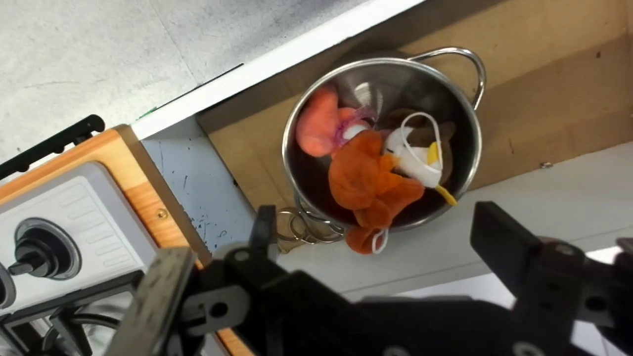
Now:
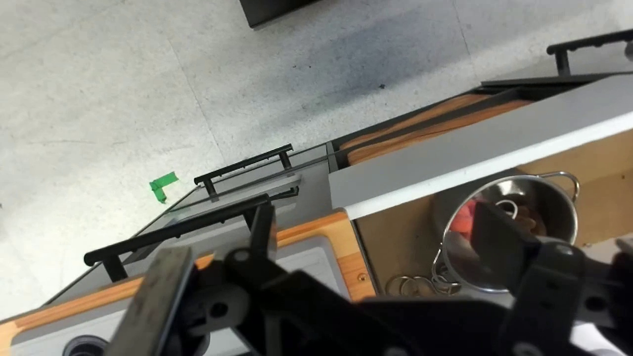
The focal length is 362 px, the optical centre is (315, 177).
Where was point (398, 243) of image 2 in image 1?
[272, 171]
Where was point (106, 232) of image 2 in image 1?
hidden
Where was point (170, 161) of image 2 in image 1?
[151, 96]
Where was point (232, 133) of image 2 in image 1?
[204, 59]
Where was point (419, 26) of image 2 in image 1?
out of view
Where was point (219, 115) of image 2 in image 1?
[189, 40]
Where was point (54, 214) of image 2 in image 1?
hidden
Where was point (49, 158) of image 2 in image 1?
[46, 101]
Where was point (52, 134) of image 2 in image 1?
[42, 76]
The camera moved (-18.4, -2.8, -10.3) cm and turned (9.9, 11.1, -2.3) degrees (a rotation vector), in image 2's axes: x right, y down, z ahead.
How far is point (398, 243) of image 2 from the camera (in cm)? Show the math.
In image 1: (272, 171)
Lens distortion: small
With the camera's turn undone = (272, 171) rotated by (-9.9, -11.1, 2.3) degrees = (196, 232)
Disparity in x = 196 - 398 = -202 px
Pixels from centre = 196 - 315 = -119 px
Depth = (focal length * move right - pixels from centre * move ahead) / disparity = (362 * (-18.4) - (-119) * (-10.3)) / (-202) = (-6660.8 - 1225.7) / (-202) = -7886.5 / (-202) = 39.0 cm
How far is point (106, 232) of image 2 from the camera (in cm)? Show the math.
In image 1: hidden, so can't triangulate
Depth ~ 92.8 cm
